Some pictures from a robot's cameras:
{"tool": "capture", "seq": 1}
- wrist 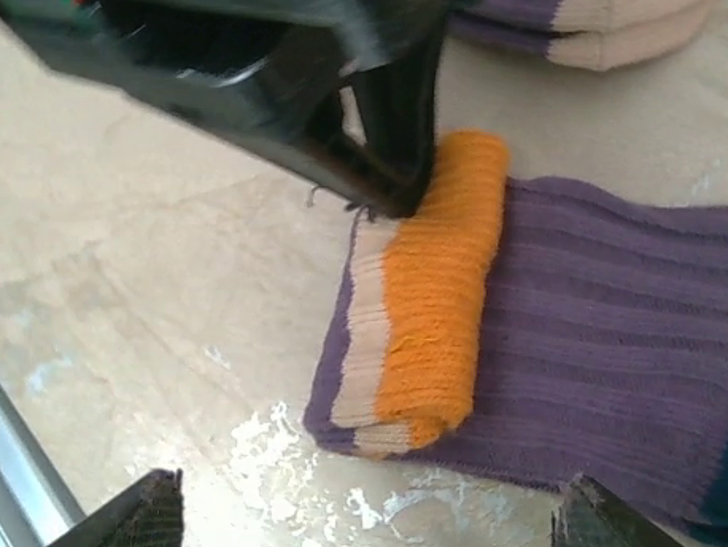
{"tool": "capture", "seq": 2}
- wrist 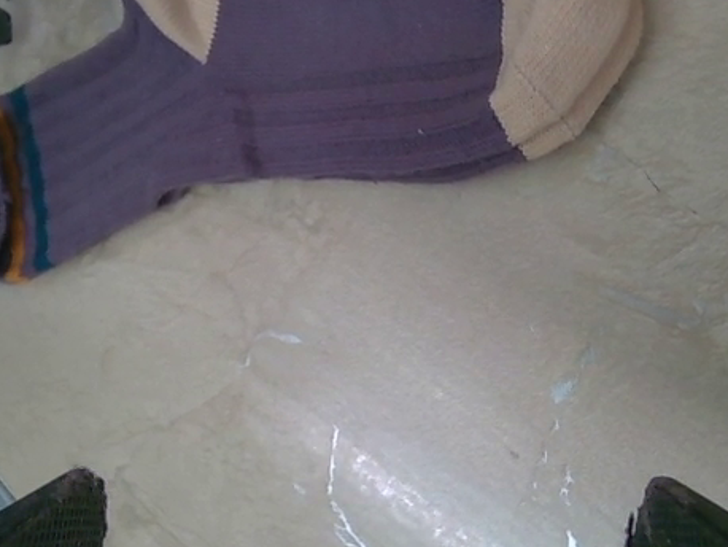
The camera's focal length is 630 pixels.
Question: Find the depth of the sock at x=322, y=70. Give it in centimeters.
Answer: 21.7 centimetres

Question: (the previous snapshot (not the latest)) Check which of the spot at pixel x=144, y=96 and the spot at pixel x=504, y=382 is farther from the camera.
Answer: the spot at pixel x=504, y=382

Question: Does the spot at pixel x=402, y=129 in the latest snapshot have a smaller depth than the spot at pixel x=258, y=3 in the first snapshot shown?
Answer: no

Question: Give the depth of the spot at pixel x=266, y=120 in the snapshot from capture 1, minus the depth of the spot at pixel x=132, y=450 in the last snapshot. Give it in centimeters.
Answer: -15.9 centimetres

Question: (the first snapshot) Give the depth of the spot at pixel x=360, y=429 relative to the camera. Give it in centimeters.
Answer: 14.2 centimetres

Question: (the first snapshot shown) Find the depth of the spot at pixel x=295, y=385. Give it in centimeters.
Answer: 18.0 centimetres

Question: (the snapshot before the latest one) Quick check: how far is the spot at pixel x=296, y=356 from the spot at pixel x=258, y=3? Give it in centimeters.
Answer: 12.4 centimetres

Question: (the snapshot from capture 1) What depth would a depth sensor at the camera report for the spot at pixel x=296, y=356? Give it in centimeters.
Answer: 18.4 centimetres

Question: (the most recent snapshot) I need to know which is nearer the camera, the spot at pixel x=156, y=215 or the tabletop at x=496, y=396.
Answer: the tabletop at x=496, y=396

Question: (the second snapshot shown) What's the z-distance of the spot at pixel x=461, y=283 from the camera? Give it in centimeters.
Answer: 19.7 centimetres

